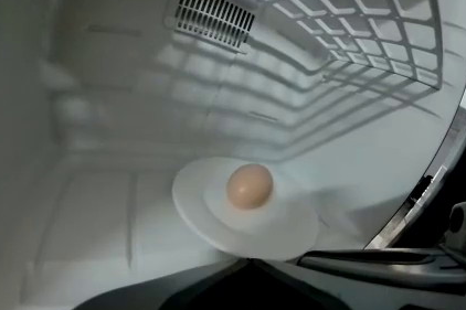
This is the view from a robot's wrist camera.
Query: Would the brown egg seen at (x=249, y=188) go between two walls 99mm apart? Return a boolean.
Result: True
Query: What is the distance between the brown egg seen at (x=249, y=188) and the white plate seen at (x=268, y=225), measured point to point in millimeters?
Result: It comes to 38mm.
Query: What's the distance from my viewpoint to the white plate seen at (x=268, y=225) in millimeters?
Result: I'd say 142mm.
